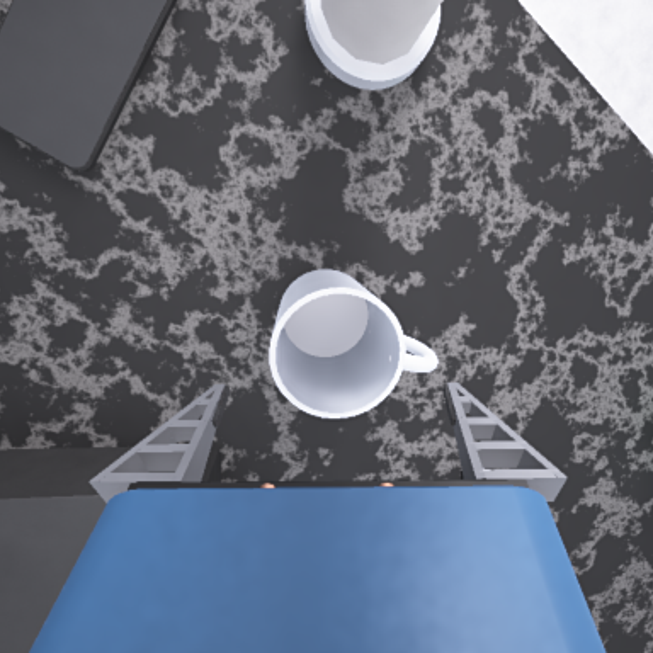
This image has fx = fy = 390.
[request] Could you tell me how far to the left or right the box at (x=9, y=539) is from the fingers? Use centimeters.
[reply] left: 21.8 centimeters
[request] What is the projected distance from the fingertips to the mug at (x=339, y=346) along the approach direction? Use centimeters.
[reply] 13.0 centimeters
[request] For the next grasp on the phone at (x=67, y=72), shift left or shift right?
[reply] left
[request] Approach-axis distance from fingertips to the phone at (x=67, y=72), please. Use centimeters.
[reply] 18.1 centimeters
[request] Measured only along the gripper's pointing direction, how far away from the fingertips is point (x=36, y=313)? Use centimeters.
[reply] 11.7 centimeters
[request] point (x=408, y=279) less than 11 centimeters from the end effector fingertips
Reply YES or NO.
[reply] NO
